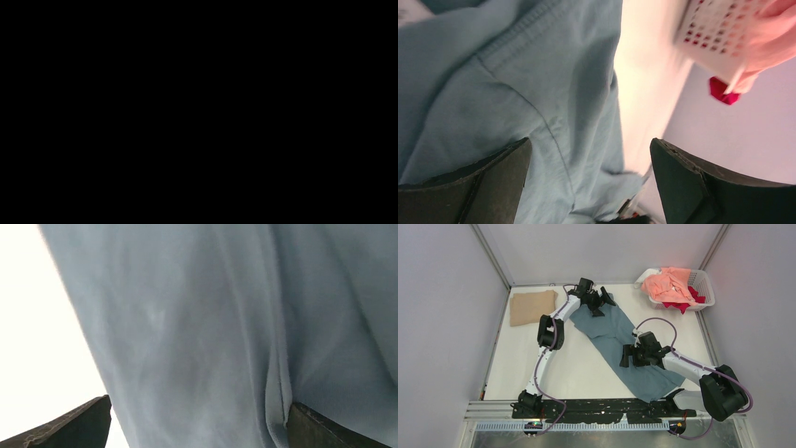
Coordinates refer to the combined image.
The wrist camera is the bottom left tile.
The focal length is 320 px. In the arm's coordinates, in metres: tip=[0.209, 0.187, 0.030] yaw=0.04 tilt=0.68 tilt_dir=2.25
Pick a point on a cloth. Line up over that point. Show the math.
Cloth: at (220, 303)
Going straight down, the gripper lands at: (209, 395)
Error right in the image ≈ 0.006 m
Error up in the image ≈ 0.047 m
Image right, in the arm's axes = (cos(yaw), sin(yaw)) = (cos(0.04), sin(0.04)) = (0.999, 0.040)
Image up, in the arm's axes = (-sin(yaw), cos(yaw)) = (-0.040, 0.999)
Move = error right · image right + error up · image up = 0.006 · (0.999, 0.040) + 0.047 · (-0.040, 0.999) = (0.004, 0.047) m
Goal = tip + move = (0.209, 0.187) + (0.004, 0.047) = (0.213, 0.234) m
Length of the move = √(0.004² + 0.047²) = 0.047 m
Lined up to begin with (within 0.02 m)? 0.047 ≥ 0.02, so no
